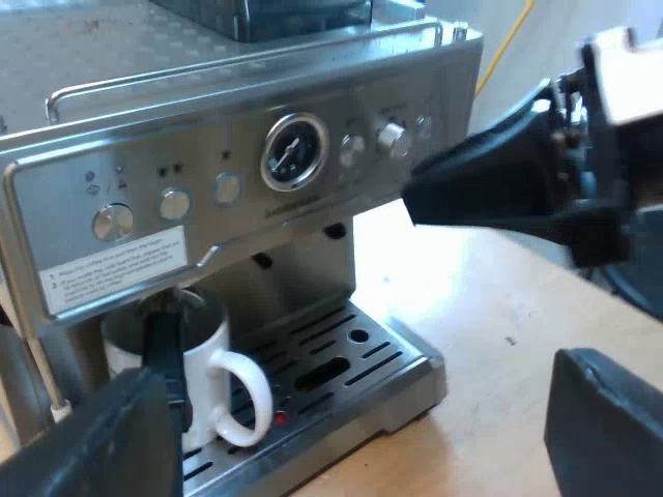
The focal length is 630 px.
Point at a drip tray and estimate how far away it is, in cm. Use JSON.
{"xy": [348, 378], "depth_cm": 51.5}
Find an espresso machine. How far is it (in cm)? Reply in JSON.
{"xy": [199, 155], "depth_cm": 30.2}
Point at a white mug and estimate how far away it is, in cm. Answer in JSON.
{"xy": [208, 357], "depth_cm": 40.7}
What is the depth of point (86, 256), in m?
0.29
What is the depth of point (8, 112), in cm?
26.6
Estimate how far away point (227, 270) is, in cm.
49.3
